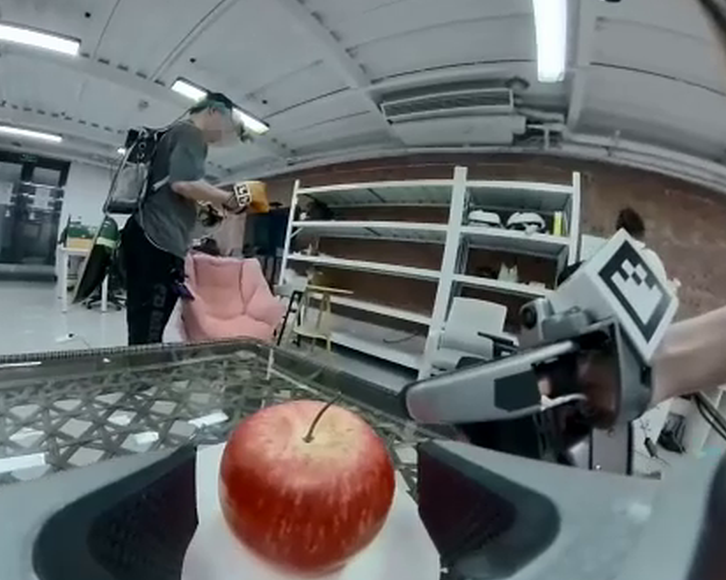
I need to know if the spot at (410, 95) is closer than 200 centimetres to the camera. nope
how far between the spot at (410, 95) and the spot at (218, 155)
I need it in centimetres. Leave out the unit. 388.9
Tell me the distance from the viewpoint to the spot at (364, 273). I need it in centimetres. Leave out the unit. 347.2
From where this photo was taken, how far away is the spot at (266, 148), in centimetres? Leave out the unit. 397.7
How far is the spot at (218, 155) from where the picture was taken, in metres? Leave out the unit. 4.497
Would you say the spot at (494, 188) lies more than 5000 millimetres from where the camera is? nope
